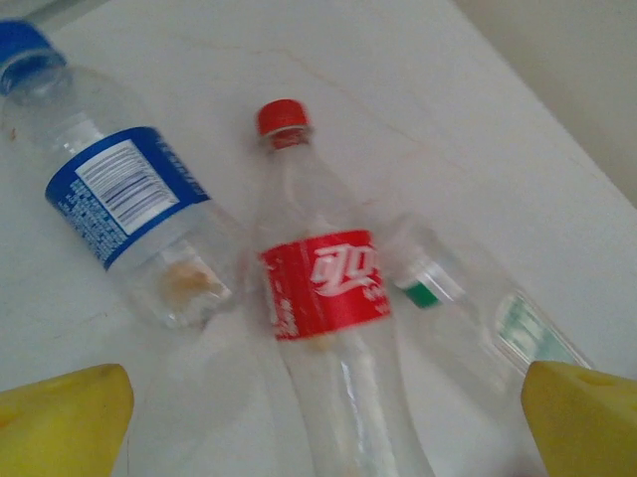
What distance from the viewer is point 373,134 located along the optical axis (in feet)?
0.944

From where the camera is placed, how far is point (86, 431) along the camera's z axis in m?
0.079

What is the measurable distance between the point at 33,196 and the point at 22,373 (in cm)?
8.5

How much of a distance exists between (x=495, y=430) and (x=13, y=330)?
0.293 m

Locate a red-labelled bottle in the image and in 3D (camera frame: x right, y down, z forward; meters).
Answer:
(323,288), at (0.002, 0.023, 0.180)

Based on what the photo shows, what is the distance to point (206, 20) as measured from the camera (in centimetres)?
25.5

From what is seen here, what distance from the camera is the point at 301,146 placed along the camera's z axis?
0.223 m

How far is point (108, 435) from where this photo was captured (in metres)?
0.086

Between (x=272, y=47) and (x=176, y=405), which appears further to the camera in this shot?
(x=272, y=47)

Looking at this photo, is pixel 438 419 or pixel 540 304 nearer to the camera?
pixel 438 419

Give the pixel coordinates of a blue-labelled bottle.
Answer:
(119, 200)

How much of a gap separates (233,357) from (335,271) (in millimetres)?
81

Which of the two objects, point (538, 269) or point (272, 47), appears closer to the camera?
point (272, 47)

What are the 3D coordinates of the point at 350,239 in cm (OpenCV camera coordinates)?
(1.5, 0.1, 18.9)

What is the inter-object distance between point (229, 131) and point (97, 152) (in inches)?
3.96

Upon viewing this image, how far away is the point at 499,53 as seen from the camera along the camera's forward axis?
387 mm

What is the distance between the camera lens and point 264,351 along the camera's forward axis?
22.1 cm

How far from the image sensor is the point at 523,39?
36.7 centimetres

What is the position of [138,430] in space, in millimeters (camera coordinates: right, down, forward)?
(-88, 94, 188)
